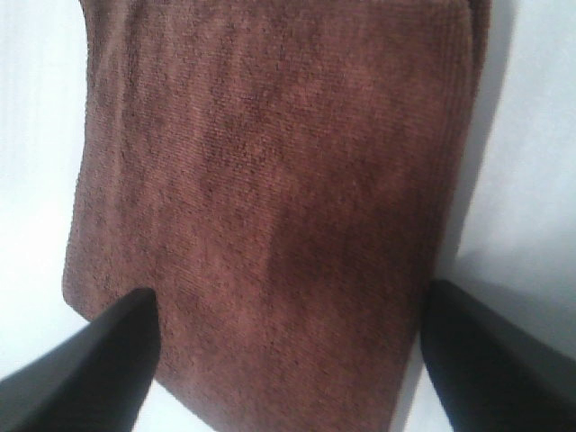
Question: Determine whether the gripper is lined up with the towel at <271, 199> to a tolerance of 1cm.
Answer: Nope

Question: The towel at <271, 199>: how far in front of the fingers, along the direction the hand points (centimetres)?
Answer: 2.6

